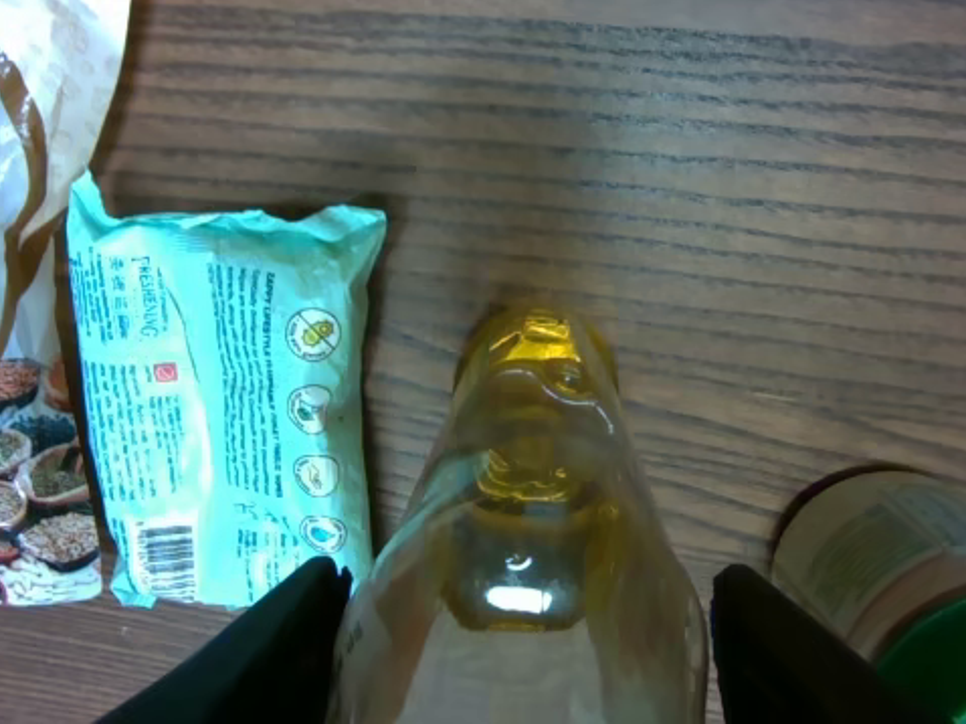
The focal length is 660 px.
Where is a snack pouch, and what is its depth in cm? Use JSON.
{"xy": [219, 296], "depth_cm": 15.6}
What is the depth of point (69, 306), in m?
0.172
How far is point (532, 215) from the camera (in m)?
0.179
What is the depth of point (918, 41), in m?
0.169
